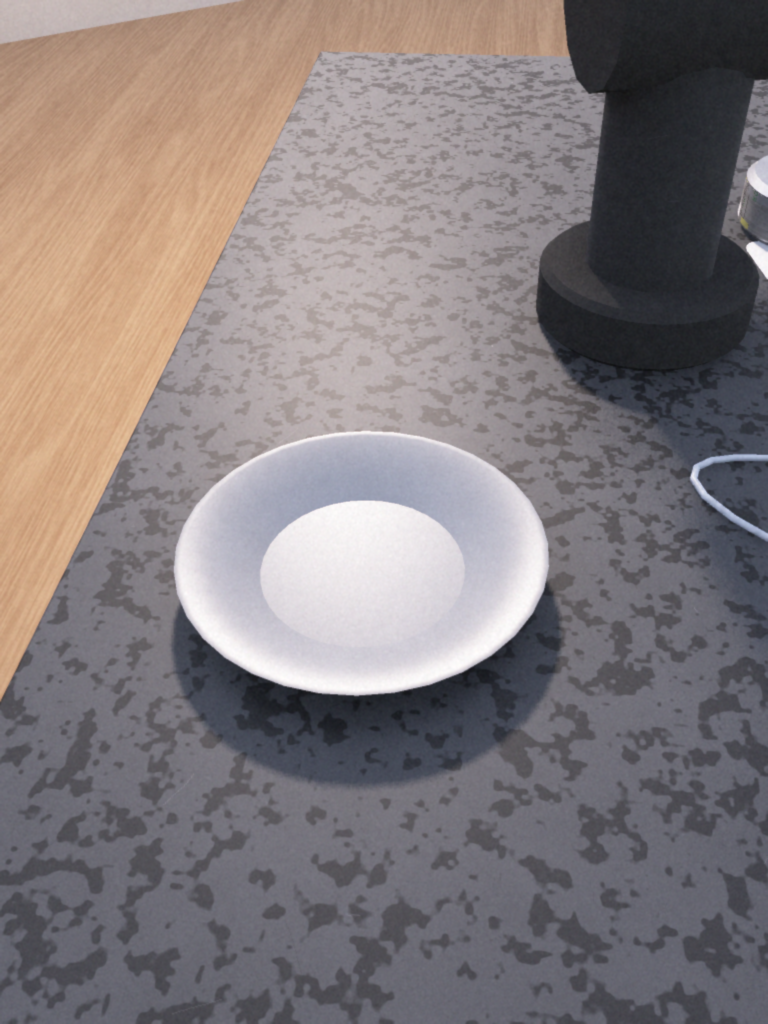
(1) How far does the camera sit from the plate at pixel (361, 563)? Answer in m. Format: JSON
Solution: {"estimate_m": 0.431}
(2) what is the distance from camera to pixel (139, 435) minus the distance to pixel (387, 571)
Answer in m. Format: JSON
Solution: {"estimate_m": 0.079}
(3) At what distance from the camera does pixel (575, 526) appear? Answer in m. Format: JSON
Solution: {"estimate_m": 0.451}
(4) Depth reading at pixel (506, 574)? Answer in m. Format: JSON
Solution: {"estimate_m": 0.413}
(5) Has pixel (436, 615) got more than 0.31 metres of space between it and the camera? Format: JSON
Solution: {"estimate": true}
